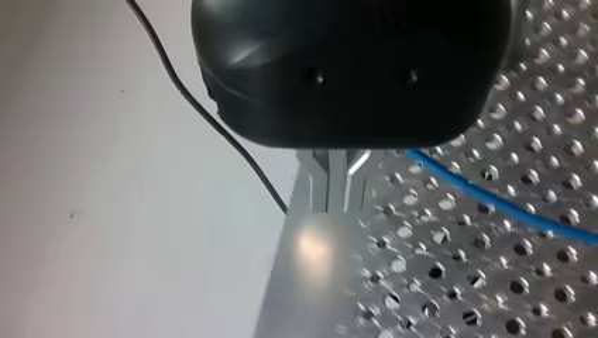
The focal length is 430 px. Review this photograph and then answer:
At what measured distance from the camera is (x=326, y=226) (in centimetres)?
25.8

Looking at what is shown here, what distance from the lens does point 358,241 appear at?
9.80 inches

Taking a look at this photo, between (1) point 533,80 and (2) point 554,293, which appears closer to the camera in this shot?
(2) point 554,293

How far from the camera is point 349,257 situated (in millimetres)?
247

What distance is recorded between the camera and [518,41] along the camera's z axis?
0.872ft

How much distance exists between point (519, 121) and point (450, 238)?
0.264 ft

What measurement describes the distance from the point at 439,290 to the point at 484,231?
0.132 feet

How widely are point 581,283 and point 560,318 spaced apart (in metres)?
0.021

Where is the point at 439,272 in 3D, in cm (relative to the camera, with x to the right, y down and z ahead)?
(7.3, 4.8, 23.0)

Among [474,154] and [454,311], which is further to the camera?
[474,154]

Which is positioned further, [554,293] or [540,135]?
[540,135]

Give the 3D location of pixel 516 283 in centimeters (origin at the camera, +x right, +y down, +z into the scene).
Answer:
(10.8, 5.1, 21.8)

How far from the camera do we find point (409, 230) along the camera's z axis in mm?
242

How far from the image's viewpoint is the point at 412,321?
22.5 centimetres

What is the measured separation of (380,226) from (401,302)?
0.143 ft

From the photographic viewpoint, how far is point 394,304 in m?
0.231

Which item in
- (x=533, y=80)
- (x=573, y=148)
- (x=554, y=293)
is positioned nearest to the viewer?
(x=554, y=293)

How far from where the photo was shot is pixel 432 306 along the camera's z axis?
22.5 cm

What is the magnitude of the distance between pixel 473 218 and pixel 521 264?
0.106 ft

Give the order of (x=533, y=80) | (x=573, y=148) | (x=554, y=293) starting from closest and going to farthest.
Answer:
1. (x=554, y=293)
2. (x=573, y=148)
3. (x=533, y=80)

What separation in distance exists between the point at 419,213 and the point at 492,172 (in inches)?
1.83

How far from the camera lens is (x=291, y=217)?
0.267m

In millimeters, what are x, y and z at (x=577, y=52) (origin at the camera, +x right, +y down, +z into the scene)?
(161, -76, 253)
